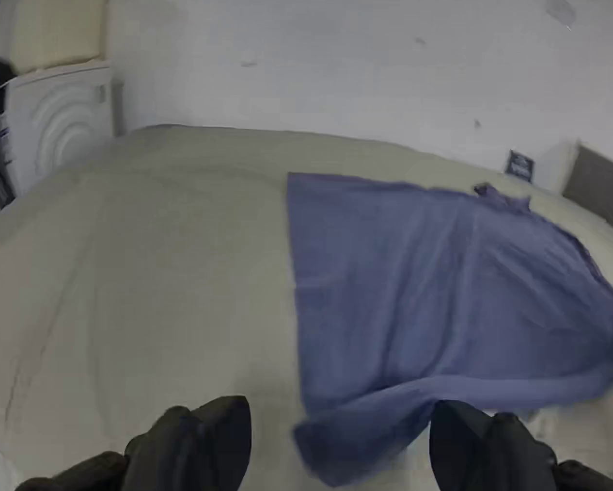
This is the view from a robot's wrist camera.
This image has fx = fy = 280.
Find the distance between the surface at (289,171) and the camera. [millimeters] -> About 520 millimeters.
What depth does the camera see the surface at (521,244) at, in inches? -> Approximately 14.2 inches.
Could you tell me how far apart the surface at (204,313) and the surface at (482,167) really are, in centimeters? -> approx 122.0 centimeters
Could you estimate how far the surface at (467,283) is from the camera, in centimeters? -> The camera is 27.3 centimeters from the surface at (467,283).
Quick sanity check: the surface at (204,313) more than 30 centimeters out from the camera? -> No.
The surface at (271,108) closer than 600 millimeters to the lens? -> No.
